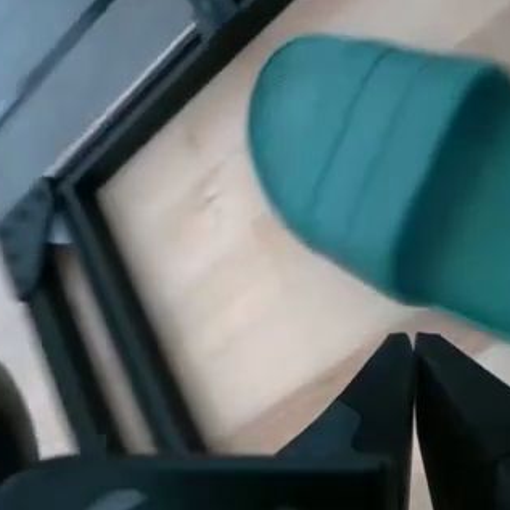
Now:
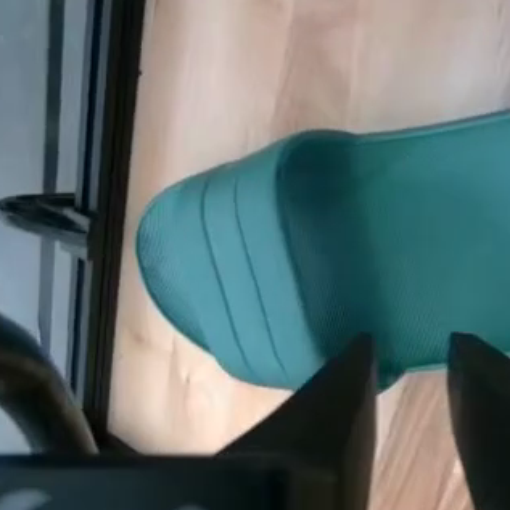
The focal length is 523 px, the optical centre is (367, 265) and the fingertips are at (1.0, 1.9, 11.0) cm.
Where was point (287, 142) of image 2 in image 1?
[482, 67]
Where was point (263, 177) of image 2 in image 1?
[447, 88]
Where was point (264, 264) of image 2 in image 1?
[395, 163]
